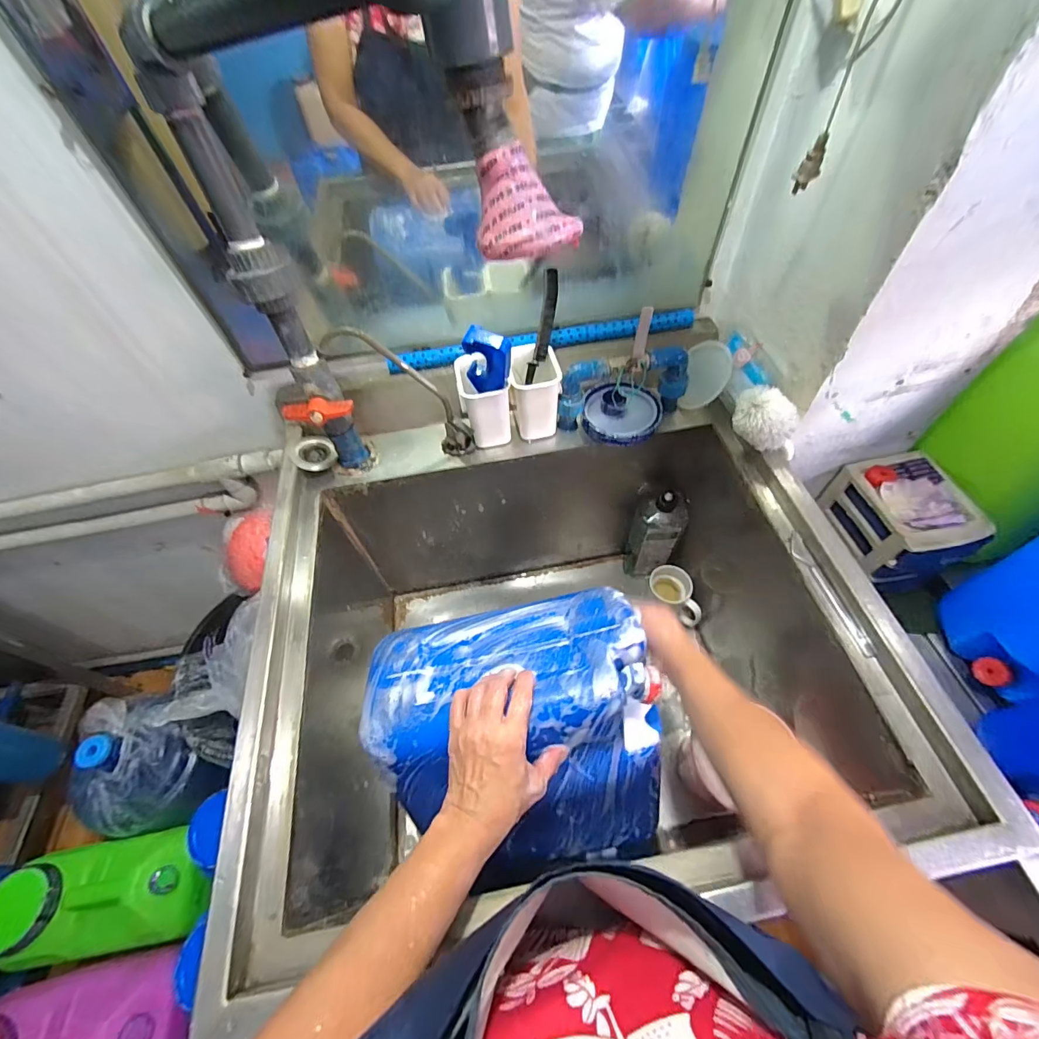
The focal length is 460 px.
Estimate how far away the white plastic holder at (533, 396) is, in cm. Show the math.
Edge pixels: (533, 344), (528, 442)
Physical size ≈ 15.0 cm
Size in the image = sqrt((533 - 528)^2 + (442 - 344)^2) = 98 px
Distance = focal length * physical size / size in the image = 460 * 15.0 / 98 = 70.4 cm
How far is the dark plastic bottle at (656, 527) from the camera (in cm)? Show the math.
Edge pixels: (672, 488), (639, 577)
Physical size ≈ 18.5 cm
Size in the image = sqrt((672 - 639)^2 + (577 - 488)^2) = 95 px
Distance = focal length * physical size / size in the image = 460 * 18.5 / 95 = 89.6 cm
